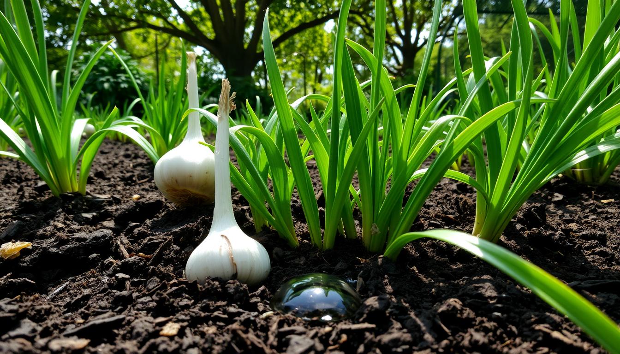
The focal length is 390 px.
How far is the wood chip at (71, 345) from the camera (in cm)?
19.4
